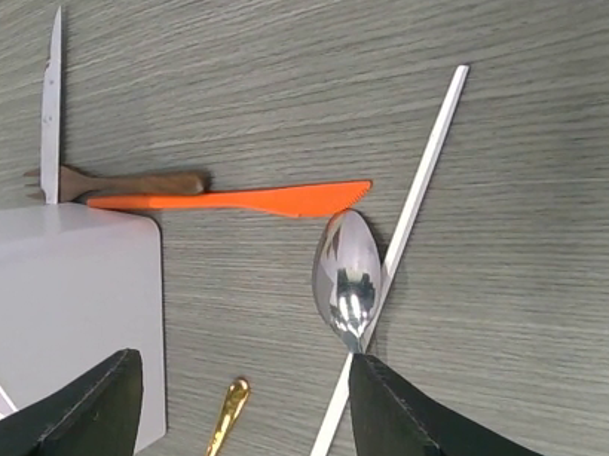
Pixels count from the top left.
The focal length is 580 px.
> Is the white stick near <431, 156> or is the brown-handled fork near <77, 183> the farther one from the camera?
brown-handled fork
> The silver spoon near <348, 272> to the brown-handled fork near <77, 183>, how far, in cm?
19.4
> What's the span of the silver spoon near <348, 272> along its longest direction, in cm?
5.8
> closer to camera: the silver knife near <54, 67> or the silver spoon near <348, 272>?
silver spoon
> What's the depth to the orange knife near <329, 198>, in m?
0.255
